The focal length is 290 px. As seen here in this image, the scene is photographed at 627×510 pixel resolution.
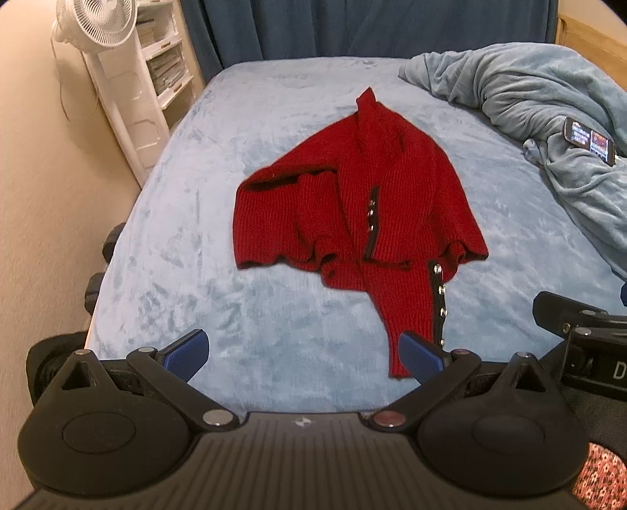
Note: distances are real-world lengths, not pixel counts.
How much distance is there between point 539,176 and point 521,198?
0.126m

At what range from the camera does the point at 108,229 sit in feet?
3.054

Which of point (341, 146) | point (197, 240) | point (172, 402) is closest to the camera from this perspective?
point (172, 402)

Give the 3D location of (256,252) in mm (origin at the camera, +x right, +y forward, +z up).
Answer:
(-55, 330, 9)

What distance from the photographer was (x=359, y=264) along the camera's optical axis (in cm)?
31.5

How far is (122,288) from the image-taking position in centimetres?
31.6

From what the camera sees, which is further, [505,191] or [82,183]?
[82,183]

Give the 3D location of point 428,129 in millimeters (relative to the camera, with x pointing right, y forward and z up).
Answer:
(256, 526, 272)

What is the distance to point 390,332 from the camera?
271 mm

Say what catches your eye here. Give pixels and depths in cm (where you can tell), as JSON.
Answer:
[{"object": "light blue bed", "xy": [243, 118], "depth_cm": 58.8}, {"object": "small red knit cardigan", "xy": [352, 204]}]

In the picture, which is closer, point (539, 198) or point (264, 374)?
point (264, 374)

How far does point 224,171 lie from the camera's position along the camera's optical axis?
1.482ft

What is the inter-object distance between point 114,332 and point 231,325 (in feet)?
0.487

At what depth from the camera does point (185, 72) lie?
104.6 centimetres

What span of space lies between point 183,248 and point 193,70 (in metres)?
1.296

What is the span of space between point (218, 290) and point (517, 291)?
355mm

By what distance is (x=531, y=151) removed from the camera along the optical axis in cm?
46.1

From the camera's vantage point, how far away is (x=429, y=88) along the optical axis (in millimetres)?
685
